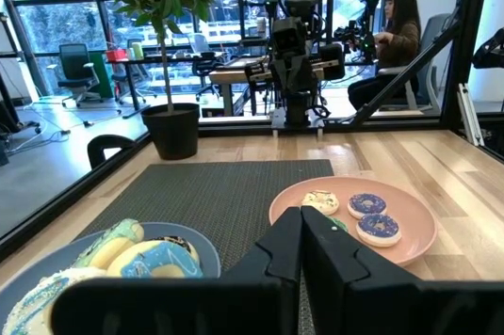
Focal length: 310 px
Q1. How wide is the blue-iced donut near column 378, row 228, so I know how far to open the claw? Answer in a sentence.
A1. The span of the blue-iced donut near column 378, row 228 from edge to edge is 0.045 m.

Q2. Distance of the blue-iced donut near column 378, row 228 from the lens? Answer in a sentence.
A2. By my estimate, the blue-iced donut near column 378, row 228 is 0.339 m from the camera.

